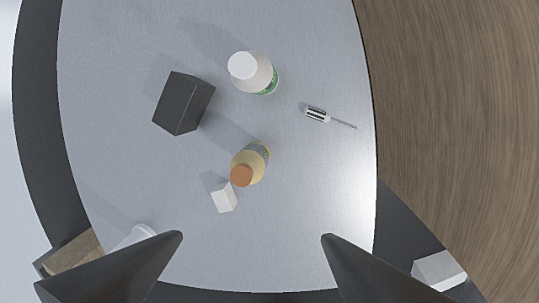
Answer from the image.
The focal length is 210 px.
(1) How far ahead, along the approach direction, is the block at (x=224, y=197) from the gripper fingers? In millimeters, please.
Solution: 263 mm
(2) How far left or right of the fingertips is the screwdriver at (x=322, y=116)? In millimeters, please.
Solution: right: 97 mm
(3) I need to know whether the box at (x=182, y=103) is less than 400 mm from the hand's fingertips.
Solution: yes
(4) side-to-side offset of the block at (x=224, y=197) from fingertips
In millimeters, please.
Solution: left: 71 mm
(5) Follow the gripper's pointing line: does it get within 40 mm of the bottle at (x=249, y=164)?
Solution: yes
